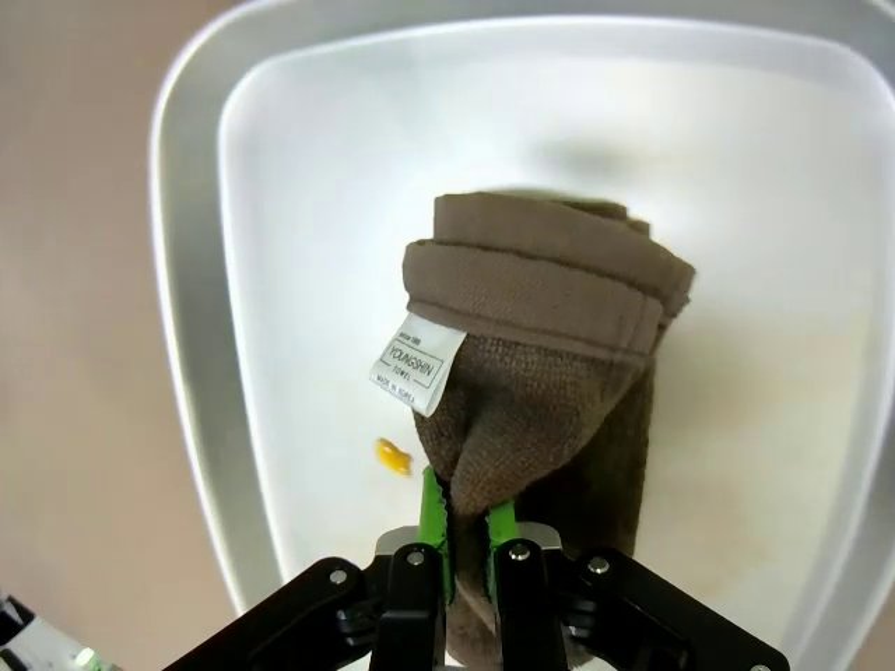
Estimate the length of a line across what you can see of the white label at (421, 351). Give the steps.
Real span ≈ 2.0 cm
Opposite edges: (398, 398), (435, 324)
Span in pixels = √((435 - 398)² + (398 - 324)²) = 83 px
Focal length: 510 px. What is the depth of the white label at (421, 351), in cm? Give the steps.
Distance = focal length · real span / span in pixels = 510 · 2.0 / 83 = 12.3 cm
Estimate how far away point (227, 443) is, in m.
0.200
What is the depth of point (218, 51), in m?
0.153
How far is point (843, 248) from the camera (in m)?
0.137
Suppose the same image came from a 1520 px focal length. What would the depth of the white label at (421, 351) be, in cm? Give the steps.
Distance = focal length · real span / span in pixels = 1520 · 2.0 / 83 = 36.6 cm
